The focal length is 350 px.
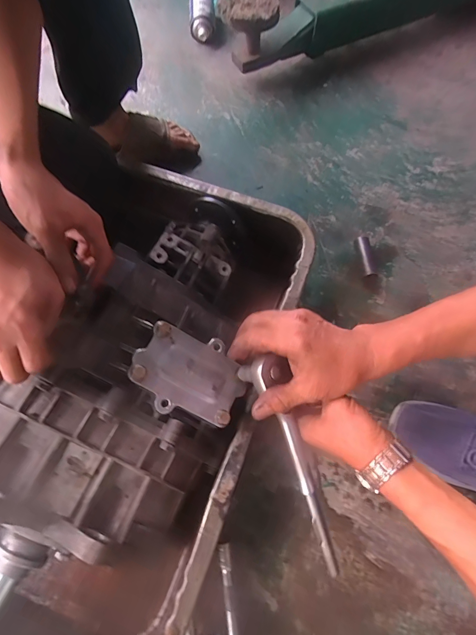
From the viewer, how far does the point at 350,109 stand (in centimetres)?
78.9

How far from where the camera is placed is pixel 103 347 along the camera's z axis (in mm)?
376

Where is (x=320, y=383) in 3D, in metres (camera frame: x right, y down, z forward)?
(0.076, 0.061, 0.325)

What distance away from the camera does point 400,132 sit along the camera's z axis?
2.578ft

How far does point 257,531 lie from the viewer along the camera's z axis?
1.549ft

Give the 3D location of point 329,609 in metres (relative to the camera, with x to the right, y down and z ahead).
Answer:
(0.114, 0.366, 0.440)

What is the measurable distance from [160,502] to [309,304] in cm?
39.0

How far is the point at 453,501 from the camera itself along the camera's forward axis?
290 mm

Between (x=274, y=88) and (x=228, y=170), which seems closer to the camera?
(x=228, y=170)

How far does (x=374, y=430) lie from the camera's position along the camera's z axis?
32.3 cm

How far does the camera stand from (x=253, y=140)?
29.77 inches

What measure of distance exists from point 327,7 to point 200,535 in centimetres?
99.2

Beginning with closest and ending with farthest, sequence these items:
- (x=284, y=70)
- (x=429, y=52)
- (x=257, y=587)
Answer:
(x=257, y=587) < (x=284, y=70) < (x=429, y=52)

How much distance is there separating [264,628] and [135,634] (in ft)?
0.51

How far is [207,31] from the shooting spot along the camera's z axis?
2.749 feet

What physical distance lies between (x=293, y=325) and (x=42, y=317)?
21.8cm

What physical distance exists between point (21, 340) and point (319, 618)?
1.558 ft

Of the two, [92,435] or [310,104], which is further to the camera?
[310,104]

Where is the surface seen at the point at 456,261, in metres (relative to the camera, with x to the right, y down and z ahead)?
(0.405, -0.104, 0.652)

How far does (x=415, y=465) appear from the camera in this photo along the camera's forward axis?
0.31 metres

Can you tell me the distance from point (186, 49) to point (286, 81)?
10.21 inches

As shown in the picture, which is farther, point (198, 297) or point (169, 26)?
point (169, 26)

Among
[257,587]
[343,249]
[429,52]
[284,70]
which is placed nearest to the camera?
[257,587]
